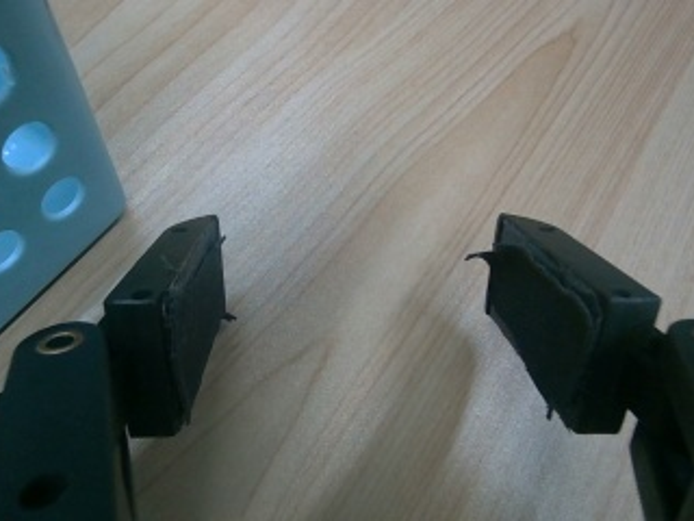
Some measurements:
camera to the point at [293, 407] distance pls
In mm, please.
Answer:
100mm
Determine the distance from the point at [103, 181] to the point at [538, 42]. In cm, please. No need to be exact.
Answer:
15cm
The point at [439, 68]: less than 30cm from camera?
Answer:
Yep
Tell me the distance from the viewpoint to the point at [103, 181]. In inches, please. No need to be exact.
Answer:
4in
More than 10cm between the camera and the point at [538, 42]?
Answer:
Yep
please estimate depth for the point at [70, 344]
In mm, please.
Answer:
67mm
